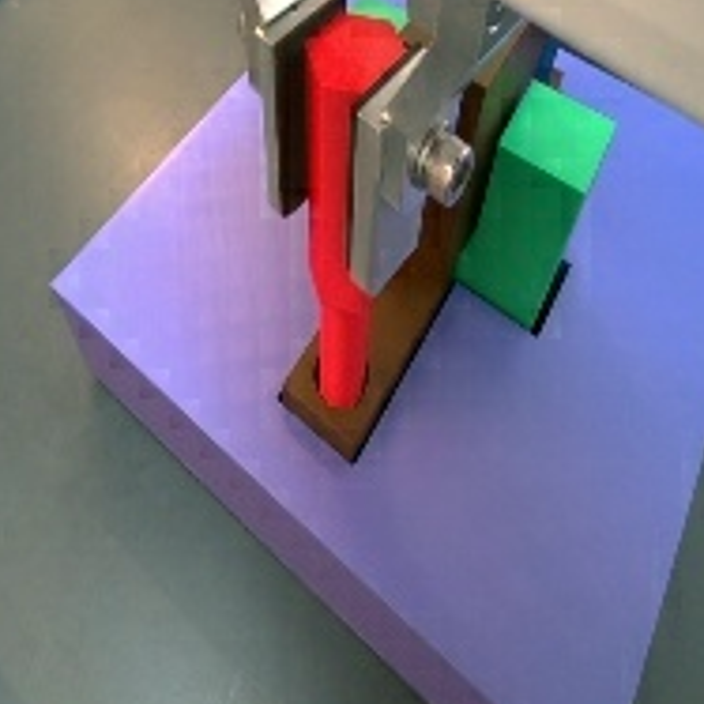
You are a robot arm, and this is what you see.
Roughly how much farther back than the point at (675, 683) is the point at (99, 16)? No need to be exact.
15 centimeters
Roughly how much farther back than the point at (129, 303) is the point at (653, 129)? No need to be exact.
6 centimeters
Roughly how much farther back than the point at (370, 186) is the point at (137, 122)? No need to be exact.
22 centimeters
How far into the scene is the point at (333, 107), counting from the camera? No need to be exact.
12 centimeters
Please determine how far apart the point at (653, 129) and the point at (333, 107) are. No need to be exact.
22 centimeters
